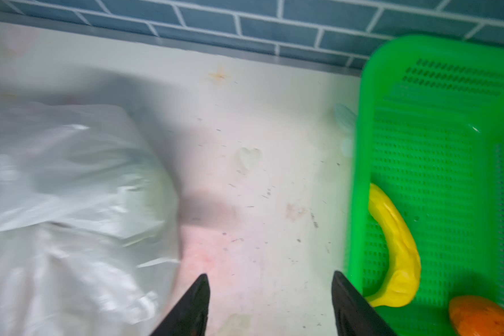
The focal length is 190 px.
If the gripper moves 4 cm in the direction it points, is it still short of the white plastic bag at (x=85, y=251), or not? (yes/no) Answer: Yes.
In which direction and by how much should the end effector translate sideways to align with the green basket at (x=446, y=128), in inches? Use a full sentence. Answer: Seen from the wrist camera, the green basket at (x=446, y=128) is offset from the fingertips by 11.4 in right.
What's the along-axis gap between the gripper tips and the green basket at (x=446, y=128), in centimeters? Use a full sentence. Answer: The remaining forward travel before the fingers are even with the green basket at (x=446, y=128) is 23.7 cm.
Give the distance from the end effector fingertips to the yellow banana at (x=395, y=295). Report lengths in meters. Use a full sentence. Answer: The Euclidean distance from the gripper fingertips to the yellow banana at (x=395, y=295) is 0.240 m.
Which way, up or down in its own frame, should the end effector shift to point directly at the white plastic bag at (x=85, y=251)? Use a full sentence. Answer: To aim directly at the white plastic bag at (x=85, y=251), the end effector must shift, in its own frame, down.
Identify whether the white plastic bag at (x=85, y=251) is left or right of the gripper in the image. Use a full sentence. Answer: From the hand's current position, the white plastic bag at (x=85, y=251) is to the left.
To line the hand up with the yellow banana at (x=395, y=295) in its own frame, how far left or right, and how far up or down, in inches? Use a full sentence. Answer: The in-plane displacement from the gripper axis to the yellow banana at (x=395, y=295) amounts to 6.4 in right and 6.0 in down.
